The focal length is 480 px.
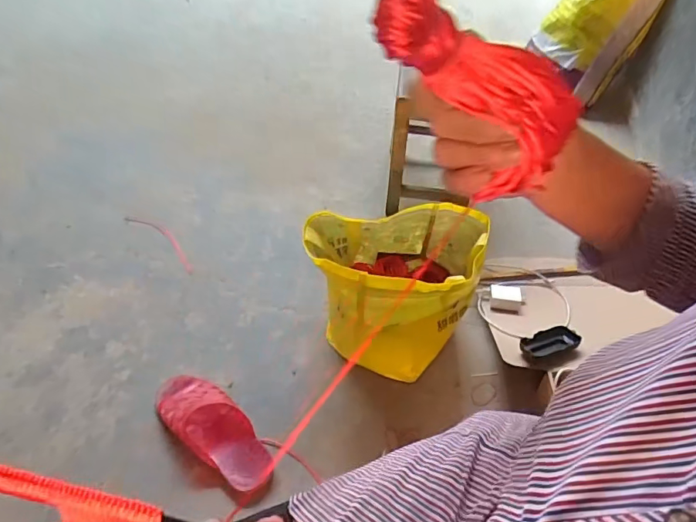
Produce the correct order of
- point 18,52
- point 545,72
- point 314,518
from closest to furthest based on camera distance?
1. point 545,72
2. point 314,518
3. point 18,52

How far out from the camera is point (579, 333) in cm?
79.6

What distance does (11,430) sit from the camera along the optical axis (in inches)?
31.72

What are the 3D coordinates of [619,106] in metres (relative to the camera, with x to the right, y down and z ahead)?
(0.776, -0.440, 1.308)

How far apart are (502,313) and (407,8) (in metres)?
0.73

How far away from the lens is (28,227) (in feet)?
3.49

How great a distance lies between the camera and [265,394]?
2.635 feet

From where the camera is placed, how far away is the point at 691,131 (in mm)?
998

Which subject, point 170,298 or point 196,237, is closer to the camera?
point 170,298

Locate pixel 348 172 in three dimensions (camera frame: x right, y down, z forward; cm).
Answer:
(0.9, -21.3, 117.8)

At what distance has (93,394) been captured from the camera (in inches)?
32.19

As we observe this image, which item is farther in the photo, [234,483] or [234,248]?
[234,248]

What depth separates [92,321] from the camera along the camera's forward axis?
0.90 meters

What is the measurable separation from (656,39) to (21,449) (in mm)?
1643

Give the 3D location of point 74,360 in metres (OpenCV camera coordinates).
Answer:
(-0.460, 0.172, 0.867)

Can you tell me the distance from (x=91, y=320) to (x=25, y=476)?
571 mm

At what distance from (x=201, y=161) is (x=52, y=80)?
0.77 metres

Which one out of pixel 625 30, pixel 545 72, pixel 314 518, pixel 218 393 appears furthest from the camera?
pixel 625 30

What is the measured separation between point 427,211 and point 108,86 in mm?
1248

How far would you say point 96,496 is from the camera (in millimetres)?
355

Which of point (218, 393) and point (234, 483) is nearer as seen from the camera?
point (234, 483)

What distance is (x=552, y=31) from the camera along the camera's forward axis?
1.29 metres

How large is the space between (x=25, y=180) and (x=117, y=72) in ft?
1.80
